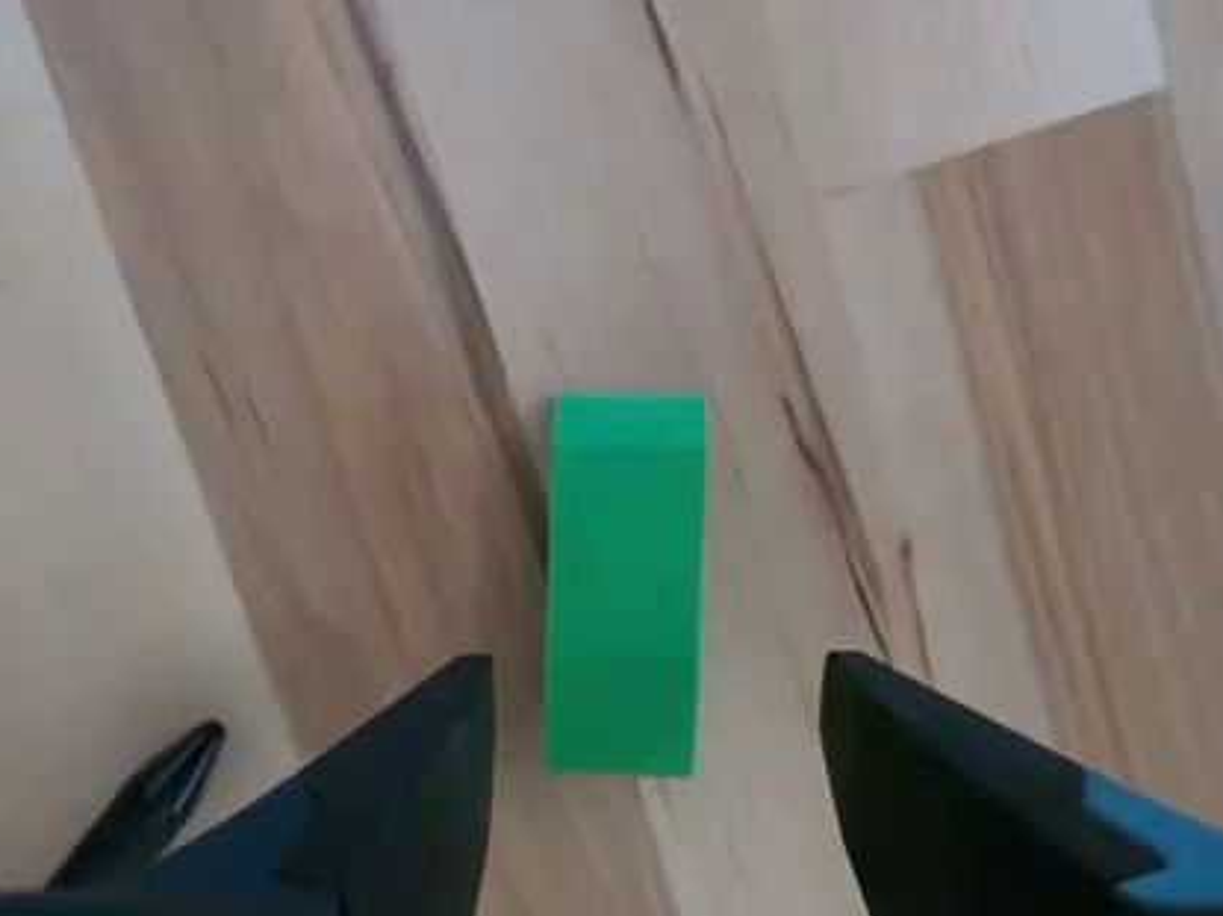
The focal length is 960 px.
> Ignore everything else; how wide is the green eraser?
19 millimeters.
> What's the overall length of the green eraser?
48 millimeters.
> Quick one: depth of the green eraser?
117 millimeters.
